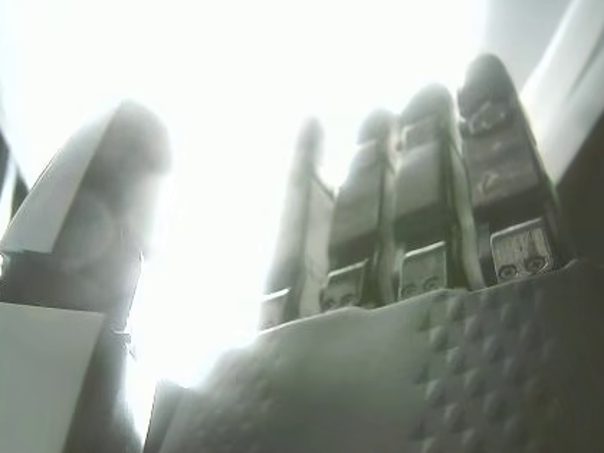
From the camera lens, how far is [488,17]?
0.311 m

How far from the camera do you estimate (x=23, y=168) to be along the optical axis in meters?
0.629

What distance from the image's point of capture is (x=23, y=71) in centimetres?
53.4

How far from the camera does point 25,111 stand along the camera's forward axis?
57.0cm

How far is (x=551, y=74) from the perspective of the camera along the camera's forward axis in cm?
30.0

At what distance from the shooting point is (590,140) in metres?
0.303

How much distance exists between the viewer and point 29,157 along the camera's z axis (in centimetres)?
61.0

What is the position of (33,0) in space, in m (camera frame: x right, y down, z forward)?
(-0.267, -0.225, 0.477)

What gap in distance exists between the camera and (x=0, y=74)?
553 millimetres

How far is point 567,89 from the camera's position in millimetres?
300

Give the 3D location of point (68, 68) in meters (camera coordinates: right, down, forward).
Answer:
(-0.245, -0.166, 0.504)
